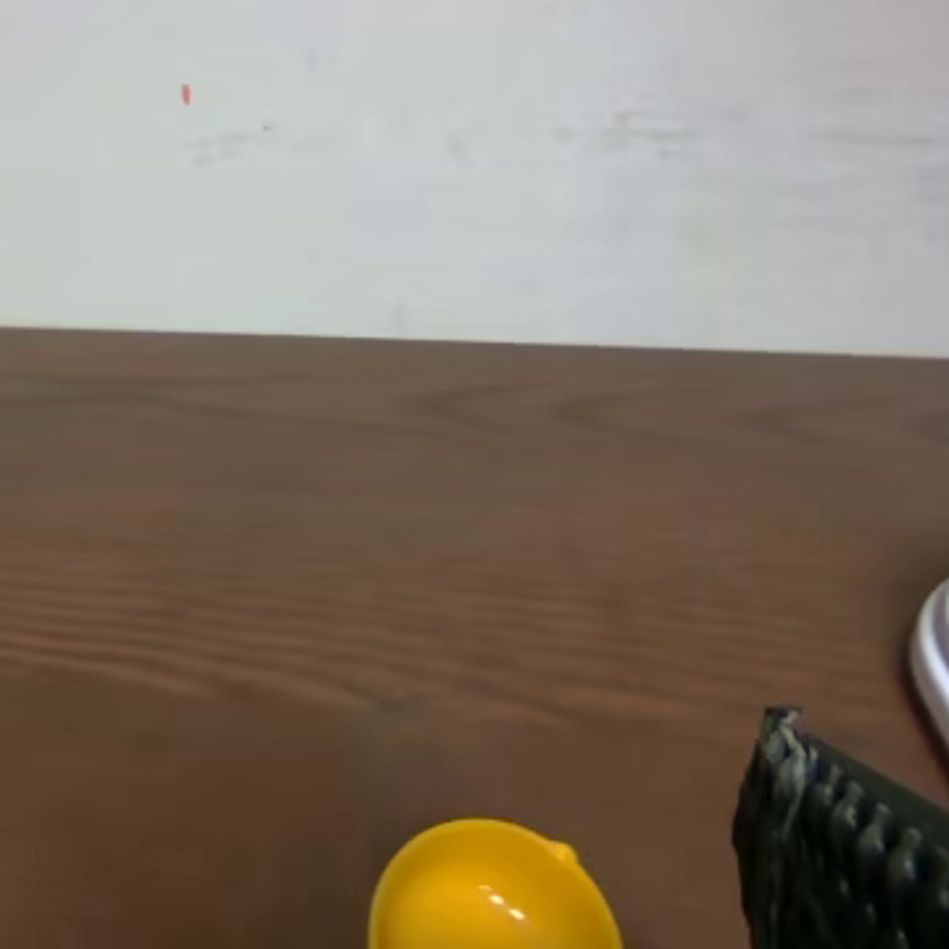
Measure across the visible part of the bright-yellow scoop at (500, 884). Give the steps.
Real span ≈ 5.7 cm
Endpoints: (380, 884), (594, 884)
Span in pixels = 594 - 380 = 214 px
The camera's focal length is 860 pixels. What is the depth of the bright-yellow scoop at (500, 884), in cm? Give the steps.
Depth = focal length × real span / span in pixels = 860 × 5.7 / 214 = 22.9 cm
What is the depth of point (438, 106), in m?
0.537
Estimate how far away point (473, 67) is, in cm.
52.2
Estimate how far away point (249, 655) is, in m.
0.348
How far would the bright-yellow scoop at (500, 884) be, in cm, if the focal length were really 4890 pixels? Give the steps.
Depth = focal length × real span / span in pixels = 4890 × 5.7 / 214 = 130.2 cm
